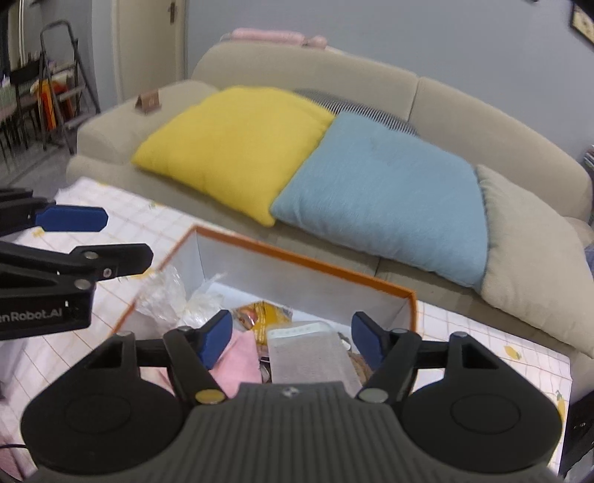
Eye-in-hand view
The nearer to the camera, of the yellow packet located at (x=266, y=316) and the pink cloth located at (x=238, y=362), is the pink cloth.
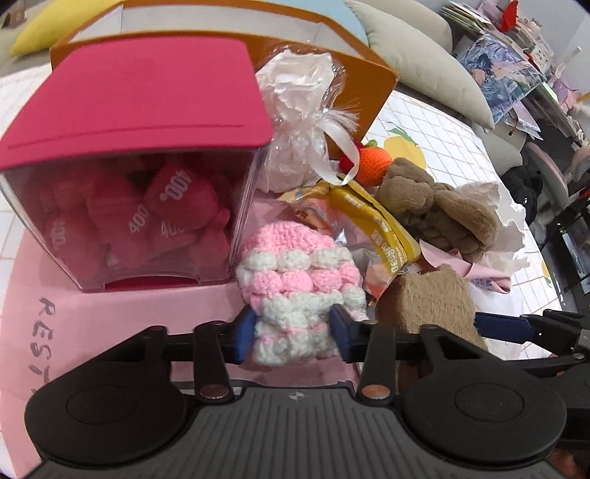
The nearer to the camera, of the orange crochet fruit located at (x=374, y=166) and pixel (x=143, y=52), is pixel (x=143, y=52).
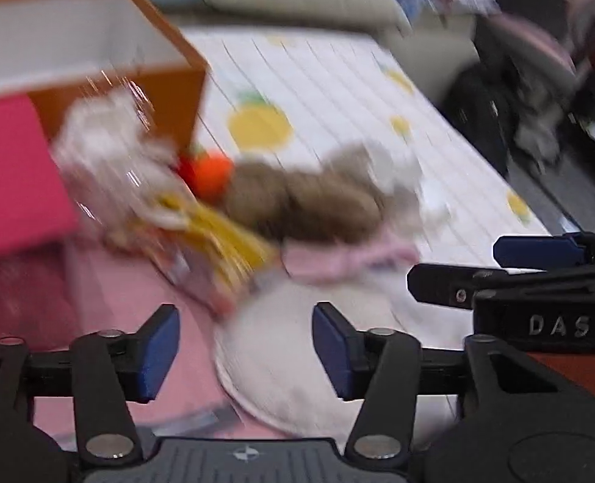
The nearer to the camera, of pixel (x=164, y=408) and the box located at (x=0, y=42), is pixel (x=164, y=408).
